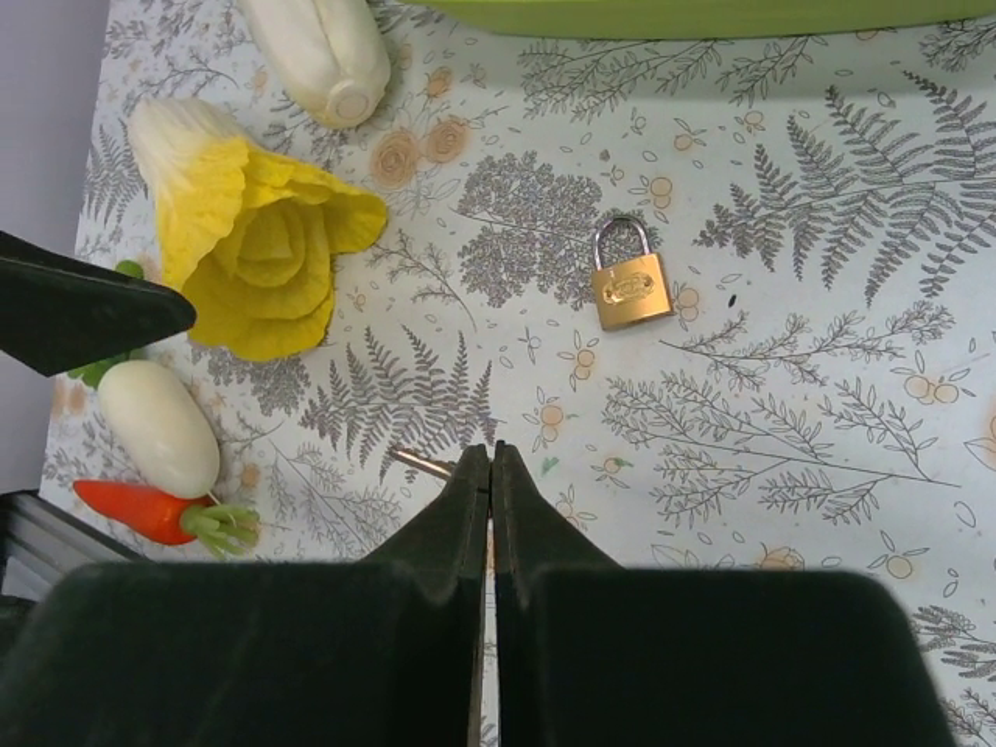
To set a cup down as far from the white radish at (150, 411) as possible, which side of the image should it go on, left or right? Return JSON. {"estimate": "right"}
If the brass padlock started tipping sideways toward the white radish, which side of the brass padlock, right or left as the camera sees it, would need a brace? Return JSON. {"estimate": "left"}
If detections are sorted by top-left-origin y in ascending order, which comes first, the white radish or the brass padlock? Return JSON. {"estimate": "the brass padlock"}
